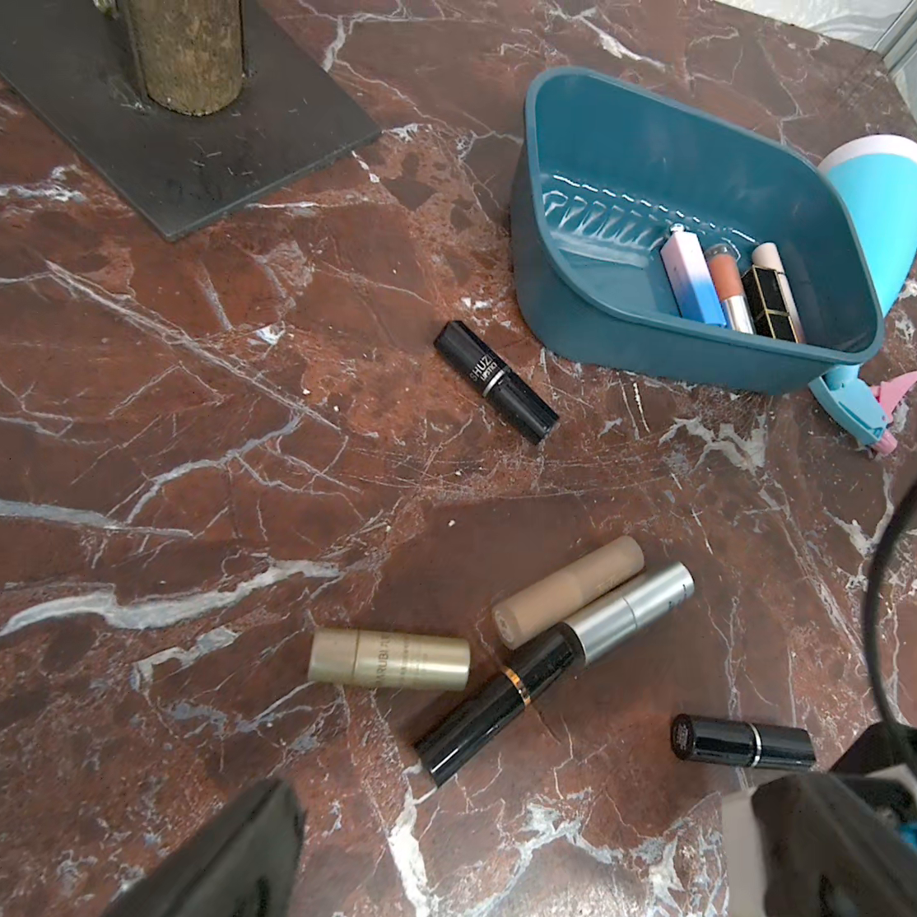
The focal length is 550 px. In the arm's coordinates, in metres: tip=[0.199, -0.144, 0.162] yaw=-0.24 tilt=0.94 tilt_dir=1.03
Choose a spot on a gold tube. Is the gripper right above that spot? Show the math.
Gold tube: pixel (387, 658)
Where the gripper would land: (396, 770)
Error right in the image ≈ -0.010 m
Error up in the image ≈ 0.039 m
Image right, in the arm's axes = (cos(yaw), sin(yaw)) = (cos(-0.24), sin(-0.24)) = (0.971, -0.238)
Image up, in the arm's axes = (-sin(yaw), cos(yaw)) = (0.238, 0.971)
Move = error right * image right + error up * image up = -0.010 * (0.971, -0.238) + 0.039 * (0.238, 0.971) = (0.000, 0.040) m
New position = tip + move = (0.199, -0.144) + (0.000, 0.040) = (0.199, -0.104) m
Distance to move = sqrt(0.000^2 + 0.040^2) = 0.040 m
Lined up (within 0.02 m)? 0.040 >= 0.02, so no
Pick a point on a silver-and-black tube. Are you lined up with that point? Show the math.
Silver-and-black tube: pixel (552, 670)
Where the gripper would land: (396, 770)
Error right in the image ≈ 0.062 m
Error up in the image ≈ 0.038 m
Image right, in the arm's axes = (cos(yaw), sin(yaw)) = (cos(-0.24), sin(-0.24)) = (0.971, -0.238)
Image up, in the arm's axes = (-sin(yaw), cos(yaw)) = (0.238, 0.971)
Move = error right * image right + error up * image up = 0.062 * (0.971, -0.238) + 0.038 * (0.238, 0.971) = (0.069, 0.022) m
New position = tip + move = (0.199, -0.144) + (0.069, 0.022) = (0.268, -0.122) m
Distance to move = sqrt(0.069^2 + 0.022^2) = 0.072 m
Lined up (within 0.02 m)? 0.072 >= 0.02, so no
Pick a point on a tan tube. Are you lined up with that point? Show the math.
Tan tube: pixel (566, 590)
Where the gripper would land: (396, 770)
Error right in the image ≈ 0.070 m
Error up in the image ≈ 0.073 m
Image right, in the arm's axes = (cos(yaw), sin(yaw)) = (cos(-0.24), sin(-0.24)) = (0.971, -0.238)
Image up, in the arm's axes = (-sin(yaw), cos(yaw)) = (0.238, 0.971)
Move = error right * image right + error up * image up = 0.070 * (0.971, -0.238) + 0.073 * (0.238, 0.971) = (0.085, 0.054) m
New position = tip + move = (0.199, -0.144) + (0.085, 0.054) = (0.284, -0.090) m
Distance to move = sqrt(0.085^2 + 0.054^2) = 0.101 m
Lined up (within 0.02 m)? 0.101 >= 0.02, so no
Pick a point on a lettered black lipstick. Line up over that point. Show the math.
Lettered black lipstick: pixel (495, 383)
Where the gripper would land: (396, 770)
Error right in the image ≈ 0.031 m
Error up in the image ≈ 0.173 m
Image right, in the arm's axes = (cos(yaw), sin(yaw)) = (cos(-0.24), sin(-0.24)) = (0.971, -0.238)
Image up, in the arm's axes = (-sin(yaw), cos(yaw)) = (0.238, 0.971)
Move = error right * image right + error up * image up = 0.031 * (0.971, -0.238) + 0.173 * (0.238, 0.971) = (0.071, 0.161) m
New position = tip + move = (0.199, -0.144) + (0.071, 0.161) = (0.270, 0.017) m
Distance to move = sqrt(0.071^2 + 0.161^2) = 0.176 m
Lined up before moving (within 0.02 m)? 0.176 >= 0.02, so no
